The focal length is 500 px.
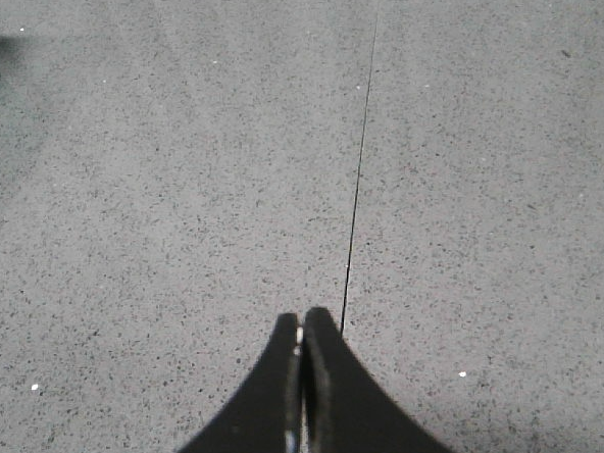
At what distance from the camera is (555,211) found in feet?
1.165

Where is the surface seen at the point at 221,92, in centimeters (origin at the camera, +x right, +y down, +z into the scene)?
(-7.6, -12.7, 47.2)

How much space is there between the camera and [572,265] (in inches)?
13.04

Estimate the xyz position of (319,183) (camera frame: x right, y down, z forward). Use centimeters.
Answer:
(1.4, -3.4, 39.5)

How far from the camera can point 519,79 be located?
1.421ft

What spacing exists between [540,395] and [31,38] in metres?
0.601

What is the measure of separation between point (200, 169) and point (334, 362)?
1.146 ft

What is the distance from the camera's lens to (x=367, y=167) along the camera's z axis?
398 millimetres

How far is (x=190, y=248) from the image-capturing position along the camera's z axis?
14.78 inches

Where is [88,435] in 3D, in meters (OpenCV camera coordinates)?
(-0.129, 0.125, 0.308)

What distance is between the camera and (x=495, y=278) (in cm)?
33.3

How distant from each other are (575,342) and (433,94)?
0.760 ft

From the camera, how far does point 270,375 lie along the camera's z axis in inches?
3.36

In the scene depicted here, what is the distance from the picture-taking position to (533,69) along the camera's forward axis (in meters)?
0.438

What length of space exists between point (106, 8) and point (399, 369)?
519mm

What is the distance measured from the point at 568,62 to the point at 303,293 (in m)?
0.312

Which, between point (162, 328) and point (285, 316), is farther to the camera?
point (162, 328)

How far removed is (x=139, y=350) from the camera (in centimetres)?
33.5

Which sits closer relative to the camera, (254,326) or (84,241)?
(254,326)

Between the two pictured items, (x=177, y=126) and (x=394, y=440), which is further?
(x=177, y=126)

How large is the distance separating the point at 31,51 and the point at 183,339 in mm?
404

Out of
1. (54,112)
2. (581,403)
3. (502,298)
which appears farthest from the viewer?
(54,112)

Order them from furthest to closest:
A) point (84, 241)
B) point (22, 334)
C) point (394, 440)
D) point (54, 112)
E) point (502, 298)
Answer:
1. point (54, 112)
2. point (84, 241)
3. point (22, 334)
4. point (502, 298)
5. point (394, 440)
